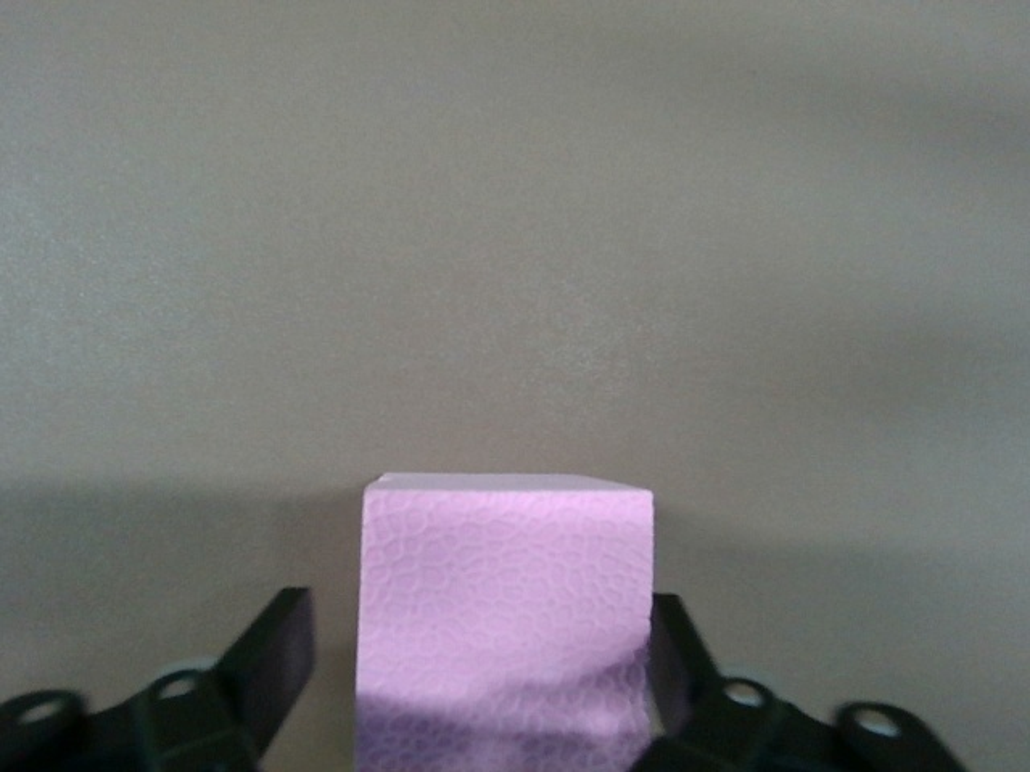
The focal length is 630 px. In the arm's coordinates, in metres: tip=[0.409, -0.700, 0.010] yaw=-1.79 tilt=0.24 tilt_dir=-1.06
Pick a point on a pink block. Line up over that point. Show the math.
Pink block: pixel (507, 620)
Going straight down, the gripper lands at: (480, 628)
Error right in the image ≈ 0.001 m
Error up in the image ≈ 0.014 m
Image right, in the arm's axes = (cos(yaw), sin(yaw)) = (cos(-1.79), sin(-1.79)) = (-0.217, -0.976)
Image up, in the arm's axes = (-sin(yaw), cos(yaw)) = (0.976, -0.217)
Move = error right × image right + error up × image up = 0.001 × (-0.217, -0.976) + 0.014 × (0.976, -0.217) = (0.013, -0.004) m
Target = tip + move = (0.409, -0.700) + (0.013, -0.004) = (0.422, -0.704) m
Length of the move = √(0.013² + (-0.004)²) = 0.014 m
Lined up already (within 0.02 m)? 0.014 < 0.02, so yes
